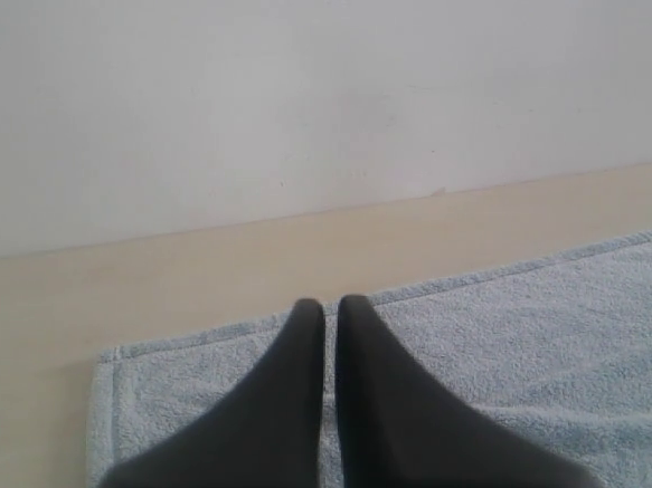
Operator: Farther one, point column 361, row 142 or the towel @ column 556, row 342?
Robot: Point column 361, row 142 is the more distant one.
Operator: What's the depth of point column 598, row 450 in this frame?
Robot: That's 363 mm.
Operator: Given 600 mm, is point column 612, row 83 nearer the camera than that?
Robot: nope
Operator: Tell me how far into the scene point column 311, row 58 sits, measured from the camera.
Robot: Around 626 mm.
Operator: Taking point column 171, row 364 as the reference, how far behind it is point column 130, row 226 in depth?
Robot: 207 mm more distance.
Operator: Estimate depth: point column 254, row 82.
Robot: Its depth is about 622 mm.
